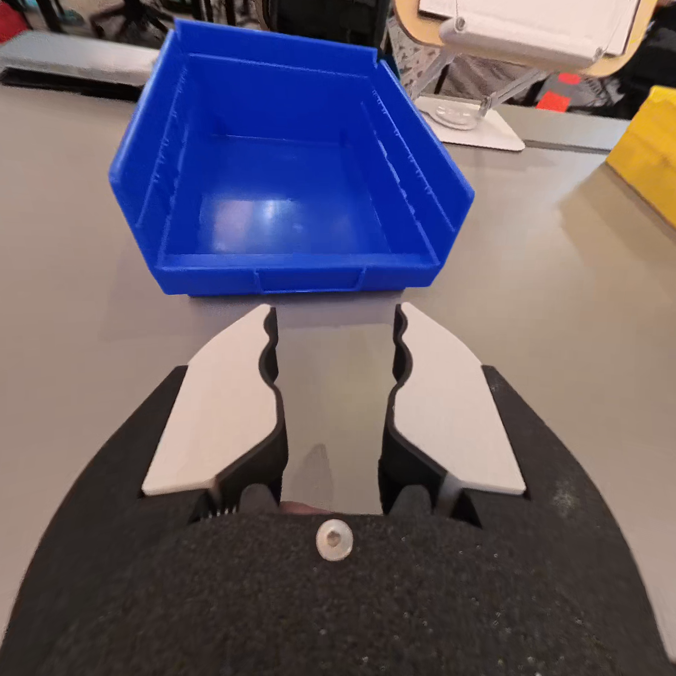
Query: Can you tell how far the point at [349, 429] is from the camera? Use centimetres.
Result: Roughly 20.4 centimetres.
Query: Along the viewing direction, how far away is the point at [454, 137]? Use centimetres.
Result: 46.8 centimetres from the camera.
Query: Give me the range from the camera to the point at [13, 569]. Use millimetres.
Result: It's roughly 147 millimetres from the lens.
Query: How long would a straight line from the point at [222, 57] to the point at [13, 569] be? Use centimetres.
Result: Around 44.6 centimetres, point to point.
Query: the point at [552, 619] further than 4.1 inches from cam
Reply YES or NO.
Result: NO
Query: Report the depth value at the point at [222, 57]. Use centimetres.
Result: Estimated at 31.8 centimetres.
